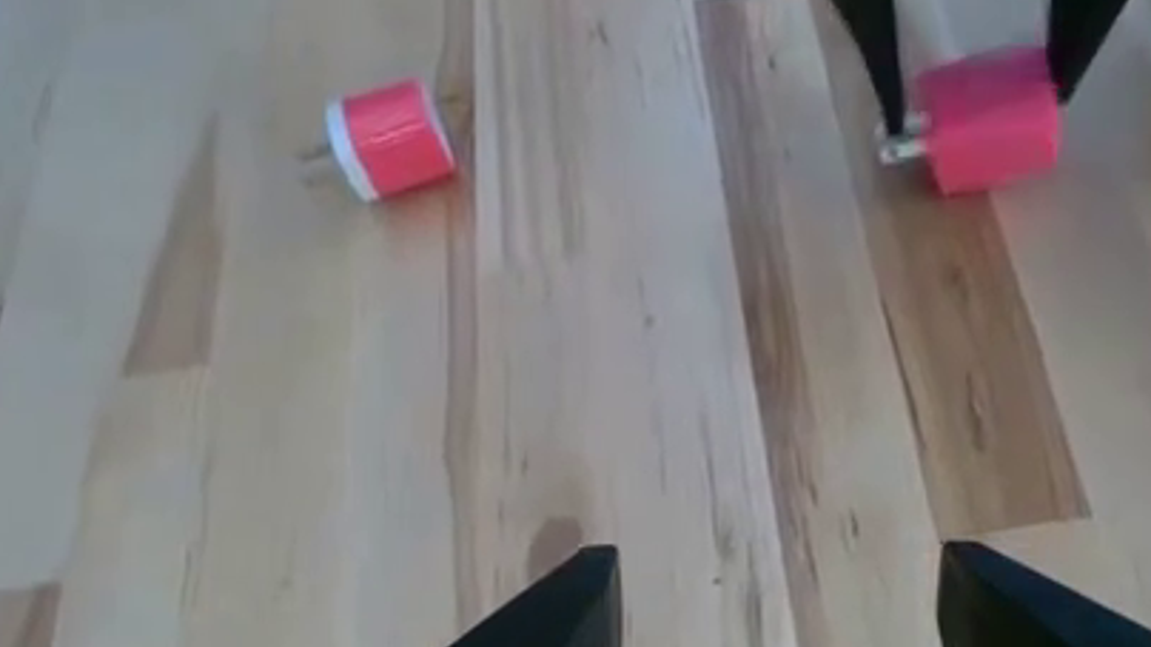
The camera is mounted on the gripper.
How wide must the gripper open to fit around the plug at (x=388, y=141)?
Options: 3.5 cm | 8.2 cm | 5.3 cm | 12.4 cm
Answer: 3.5 cm
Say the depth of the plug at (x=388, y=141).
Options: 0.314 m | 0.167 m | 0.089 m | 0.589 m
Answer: 0.314 m
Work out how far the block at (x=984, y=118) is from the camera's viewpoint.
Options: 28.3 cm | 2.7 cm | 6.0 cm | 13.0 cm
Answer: 28.3 cm
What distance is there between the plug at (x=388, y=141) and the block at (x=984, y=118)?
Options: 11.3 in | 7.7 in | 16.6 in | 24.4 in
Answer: 7.7 in
